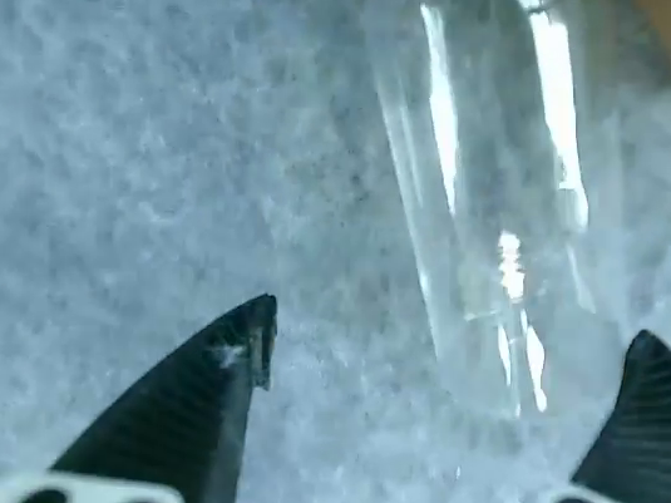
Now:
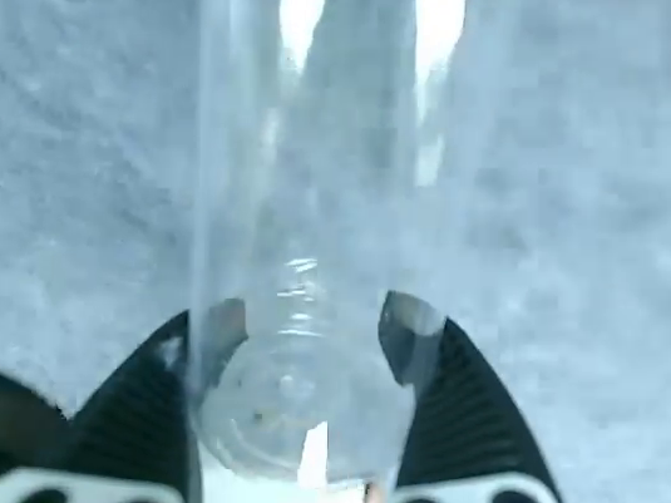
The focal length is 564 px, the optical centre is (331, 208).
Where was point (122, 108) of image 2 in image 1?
[184, 301]
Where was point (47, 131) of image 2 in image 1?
[111, 315]
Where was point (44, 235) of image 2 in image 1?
[80, 405]
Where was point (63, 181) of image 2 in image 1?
[113, 358]
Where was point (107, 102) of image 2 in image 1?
[172, 296]
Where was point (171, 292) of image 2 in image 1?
hidden
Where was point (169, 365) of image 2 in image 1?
on the gripper
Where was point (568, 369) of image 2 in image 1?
out of view
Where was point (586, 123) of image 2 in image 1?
[568, 340]
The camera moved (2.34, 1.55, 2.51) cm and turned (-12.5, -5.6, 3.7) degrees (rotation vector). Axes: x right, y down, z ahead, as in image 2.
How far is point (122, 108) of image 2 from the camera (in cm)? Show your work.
In image 1: (184, 301)
Lens distortion: small
Corrected for the turn = (184, 301) rotated by (12.5, 5.6, -3.7) degrees = (245, 184)
Shift in x = 245 - 122 = 123 px
Pixels from centre = 245 - 331 = -86 px
Depth = (focal length * move right - pixels from centre * move ahead) / shift = (564 * 2.34 - (-86) * 2.51) / 123 = (1319.76 - (-215.86)) / 123 = 1535.62 / 123 = 12.5 cm
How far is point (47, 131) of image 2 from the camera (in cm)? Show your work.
In image 1: (111, 315)
Lens distortion: small
Corrected for the turn = (111, 315) rotated by (12.5, 5.6, -3.7) degrees = (179, 201)
Shift in x = 179 - 47 = 132 px
Pixels from centre = 179 - 331 = -152 px
Depth = (focal length * move right - pixels from centre * move ahead) / shift = (564 * 2.34 - (-152) * 2.51) / 132 = (1319.76 - (-381.52)) / 132 = 1701.28 / 132 = 12.9 cm
